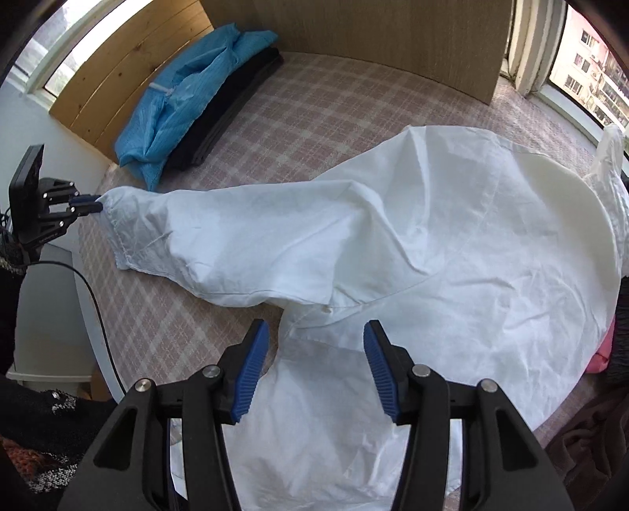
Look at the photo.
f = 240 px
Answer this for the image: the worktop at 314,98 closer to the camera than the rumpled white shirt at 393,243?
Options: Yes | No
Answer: No
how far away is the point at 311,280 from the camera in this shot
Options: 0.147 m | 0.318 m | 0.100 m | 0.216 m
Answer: 0.147 m
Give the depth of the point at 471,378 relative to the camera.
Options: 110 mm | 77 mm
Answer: 110 mm
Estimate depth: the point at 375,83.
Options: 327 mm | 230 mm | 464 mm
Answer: 230 mm
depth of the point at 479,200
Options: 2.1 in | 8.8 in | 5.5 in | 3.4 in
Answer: 5.5 in
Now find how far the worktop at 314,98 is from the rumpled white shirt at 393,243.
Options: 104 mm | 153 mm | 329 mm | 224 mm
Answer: 224 mm
